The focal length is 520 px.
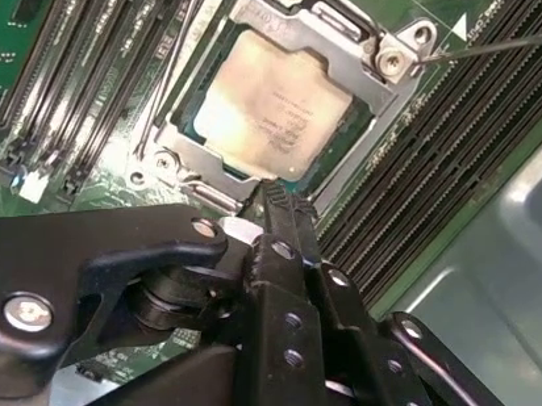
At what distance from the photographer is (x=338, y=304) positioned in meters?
0.115

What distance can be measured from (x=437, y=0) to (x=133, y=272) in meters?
0.136

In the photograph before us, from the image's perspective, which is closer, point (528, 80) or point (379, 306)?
point (528, 80)

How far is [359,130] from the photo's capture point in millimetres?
189

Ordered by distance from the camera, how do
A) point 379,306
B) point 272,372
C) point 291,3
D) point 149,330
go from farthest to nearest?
point 379,306 → point 291,3 → point 149,330 → point 272,372

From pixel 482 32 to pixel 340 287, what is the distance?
0.108 m

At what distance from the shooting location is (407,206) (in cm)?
20.3

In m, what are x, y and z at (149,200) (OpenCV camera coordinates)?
(-0.046, -0.001, 0.195)

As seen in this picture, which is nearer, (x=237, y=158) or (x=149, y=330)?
(x=149, y=330)

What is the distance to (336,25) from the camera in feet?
0.562

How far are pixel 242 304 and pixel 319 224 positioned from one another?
10.8cm

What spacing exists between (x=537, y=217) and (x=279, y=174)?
0.091 metres

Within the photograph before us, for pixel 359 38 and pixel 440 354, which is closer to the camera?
pixel 440 354

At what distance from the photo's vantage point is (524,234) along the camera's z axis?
18.6 centimetres

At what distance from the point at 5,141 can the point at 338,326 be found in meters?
0.137

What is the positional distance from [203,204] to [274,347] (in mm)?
117

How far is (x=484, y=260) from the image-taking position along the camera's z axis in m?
0.194

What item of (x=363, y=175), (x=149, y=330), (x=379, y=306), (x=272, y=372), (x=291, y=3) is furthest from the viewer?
(x=379, y=306)

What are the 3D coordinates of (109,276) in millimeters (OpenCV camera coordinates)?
(-28, 13, 90)

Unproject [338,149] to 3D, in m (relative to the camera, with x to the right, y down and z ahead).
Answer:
(0.024, -0.019, 0.191)

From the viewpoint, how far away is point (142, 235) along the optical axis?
9.9 cm

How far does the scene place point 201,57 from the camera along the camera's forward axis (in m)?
0.175

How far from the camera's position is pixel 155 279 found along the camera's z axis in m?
0.104
